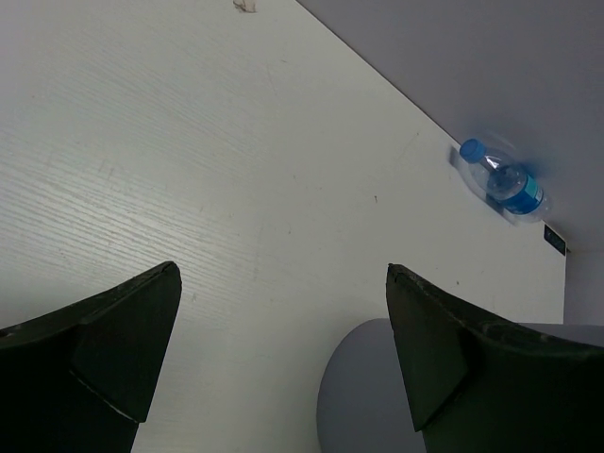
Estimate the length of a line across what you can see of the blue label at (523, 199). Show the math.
Actual size ≈ 5.5 cm
Endpoints: (511, 211), (537, 186)
Size in the image = √((537 − 511)² + (211 − 186)²) = 36 px
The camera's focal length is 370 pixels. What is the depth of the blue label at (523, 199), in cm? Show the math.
Distance = focal length × actual size / size in the image = 370 × 5.5 / 36 = 56.5 cm
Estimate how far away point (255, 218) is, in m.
0.367
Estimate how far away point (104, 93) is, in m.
0.298
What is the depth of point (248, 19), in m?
0.384
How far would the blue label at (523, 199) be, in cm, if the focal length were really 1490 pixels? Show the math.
Distance = focal length × actual size / size in the image = 1490 × 5.5 / 36 = 227.6 cm
